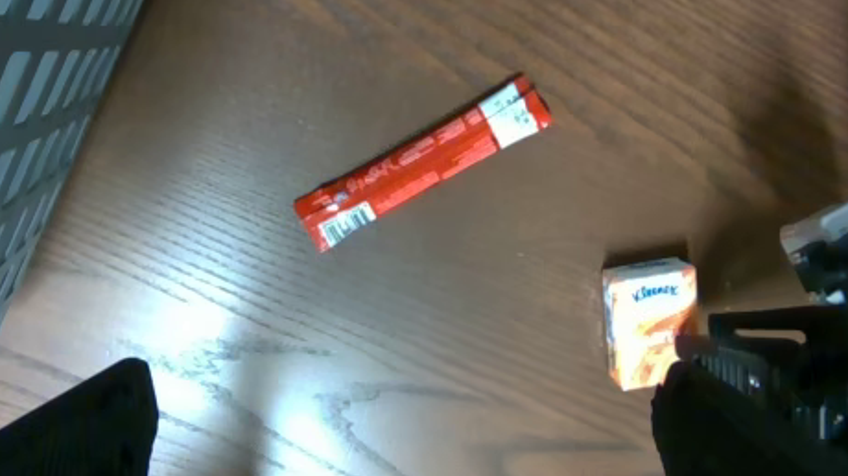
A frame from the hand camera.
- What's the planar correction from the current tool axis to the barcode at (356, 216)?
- Left: 2.6 cm; down: 10.4 cm.
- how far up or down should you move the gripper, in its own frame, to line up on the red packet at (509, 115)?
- Down: 4.9 cm.
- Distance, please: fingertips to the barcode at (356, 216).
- 26.2 cm.
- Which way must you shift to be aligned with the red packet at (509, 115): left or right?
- Right.
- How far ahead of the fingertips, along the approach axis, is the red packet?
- 26.4 cm.
